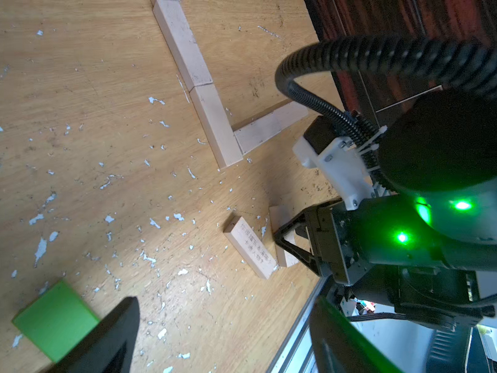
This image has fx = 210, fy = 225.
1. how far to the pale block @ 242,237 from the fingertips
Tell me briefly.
14.1 cm away.
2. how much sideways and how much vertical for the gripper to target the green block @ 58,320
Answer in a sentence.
Correction is 10.4 cm left and 4.4 cm down.
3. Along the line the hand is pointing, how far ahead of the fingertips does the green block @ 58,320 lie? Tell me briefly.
Roughly 2.2 cm.
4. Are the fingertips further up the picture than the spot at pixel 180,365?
Yes.
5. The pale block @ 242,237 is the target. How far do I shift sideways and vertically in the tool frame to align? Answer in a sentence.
Shift 2.7 cm right and 6.3 cm down.
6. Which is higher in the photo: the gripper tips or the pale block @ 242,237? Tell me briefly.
In the photo, the pale block @ 242,237 appears higher than the gripper tips.
